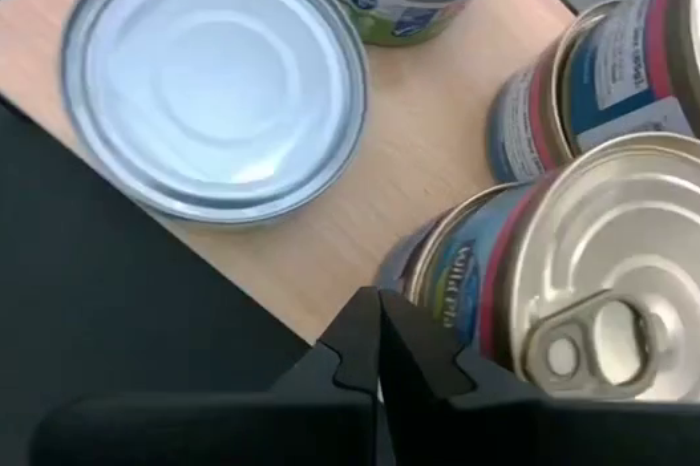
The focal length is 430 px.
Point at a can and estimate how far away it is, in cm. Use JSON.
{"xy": [400, 16], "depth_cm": 15.4}
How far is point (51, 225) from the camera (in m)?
0.174
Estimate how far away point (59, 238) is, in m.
0.175
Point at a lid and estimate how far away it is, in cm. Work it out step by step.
Pixel: (214, 75)
Edge pixels: (68, 105), (365, 105)
Span in the image = 365 - 68 = 297 px
True span: about 8.3 cm
Depth = focal length * true span / span in the image = 430 * 8.3 / 297 = 12.0 cm
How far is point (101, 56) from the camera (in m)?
0.116
